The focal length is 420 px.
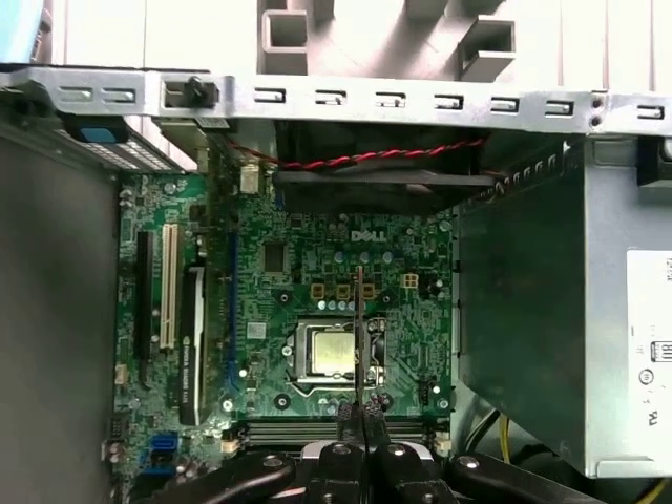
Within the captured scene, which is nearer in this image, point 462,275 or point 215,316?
point 215,316

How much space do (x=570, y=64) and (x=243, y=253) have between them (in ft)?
0.999

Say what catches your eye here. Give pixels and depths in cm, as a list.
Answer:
- silver square processor socket (331,352): 29.9 cm

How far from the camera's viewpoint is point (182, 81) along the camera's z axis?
15.0cm

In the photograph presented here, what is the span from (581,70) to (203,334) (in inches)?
13.93

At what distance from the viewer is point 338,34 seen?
32.3cm

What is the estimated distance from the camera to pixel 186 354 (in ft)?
0.755

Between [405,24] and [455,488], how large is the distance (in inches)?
12.96

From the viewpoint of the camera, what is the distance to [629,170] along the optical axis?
0.173 meters

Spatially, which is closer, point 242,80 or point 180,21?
point 242,80

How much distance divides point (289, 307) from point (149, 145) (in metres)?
0.141

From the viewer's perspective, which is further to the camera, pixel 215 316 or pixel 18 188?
pixel 215 316

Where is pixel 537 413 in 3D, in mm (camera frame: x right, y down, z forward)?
(101, 78, 206)

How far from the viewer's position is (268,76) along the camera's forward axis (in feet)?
0.495

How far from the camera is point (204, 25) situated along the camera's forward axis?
0.322 meters

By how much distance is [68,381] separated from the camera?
0.240 meters

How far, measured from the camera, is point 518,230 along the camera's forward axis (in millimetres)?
229

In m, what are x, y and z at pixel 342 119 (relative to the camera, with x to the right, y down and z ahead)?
(0.003, -0.051, 0.152)
